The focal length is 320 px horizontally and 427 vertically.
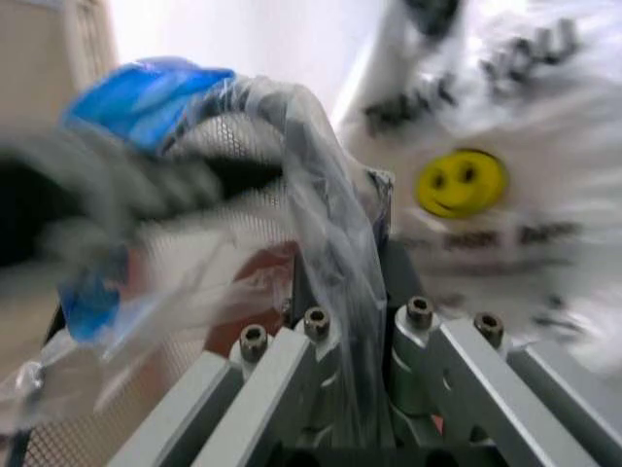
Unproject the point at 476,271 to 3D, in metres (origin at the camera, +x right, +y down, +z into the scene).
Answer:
(0.207, 0.033, 0.385)

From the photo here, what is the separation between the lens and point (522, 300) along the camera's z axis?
0.36m

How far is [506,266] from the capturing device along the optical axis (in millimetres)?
362

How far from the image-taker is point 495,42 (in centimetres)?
33.2

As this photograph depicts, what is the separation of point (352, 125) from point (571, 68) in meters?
0.21

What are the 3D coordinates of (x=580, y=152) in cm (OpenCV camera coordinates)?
(26.0, -5.9, 29.8)

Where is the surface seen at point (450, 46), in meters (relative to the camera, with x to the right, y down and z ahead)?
(0.166, -0.165, 0.365)

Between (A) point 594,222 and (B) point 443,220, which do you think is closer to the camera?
(A) point 594,222

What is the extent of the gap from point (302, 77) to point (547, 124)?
1.123 ft

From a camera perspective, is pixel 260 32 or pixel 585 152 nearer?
pixel 585 152

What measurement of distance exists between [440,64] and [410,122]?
0.06 m

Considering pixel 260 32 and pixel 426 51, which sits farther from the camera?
pixel 260 32

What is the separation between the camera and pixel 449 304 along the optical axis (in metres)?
0.41

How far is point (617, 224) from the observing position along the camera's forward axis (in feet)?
0.95

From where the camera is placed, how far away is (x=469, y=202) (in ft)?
1.22

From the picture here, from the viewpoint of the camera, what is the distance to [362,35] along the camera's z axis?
0.46m

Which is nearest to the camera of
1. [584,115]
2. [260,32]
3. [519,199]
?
[584,115]

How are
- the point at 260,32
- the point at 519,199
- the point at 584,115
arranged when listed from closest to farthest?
1. the point at 584,115
2. the point at 519,199
3. the point at 260,32

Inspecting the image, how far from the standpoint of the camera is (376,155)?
411 mm

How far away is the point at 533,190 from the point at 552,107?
2.48 inches

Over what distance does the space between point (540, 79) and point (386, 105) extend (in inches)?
6.36

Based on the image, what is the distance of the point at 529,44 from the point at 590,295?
0.20 meters

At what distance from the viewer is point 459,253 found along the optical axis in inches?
15.43
